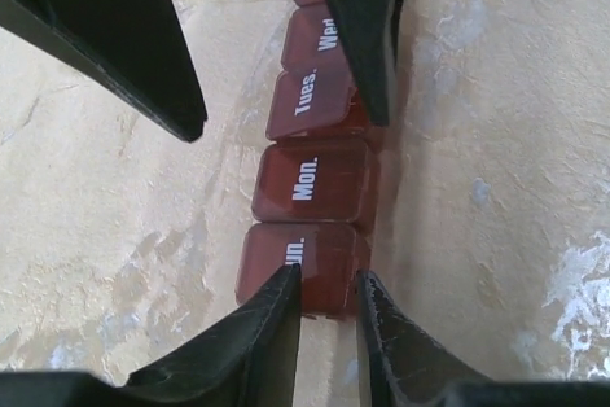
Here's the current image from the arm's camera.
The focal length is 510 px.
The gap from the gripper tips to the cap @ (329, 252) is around 1.1 cm.
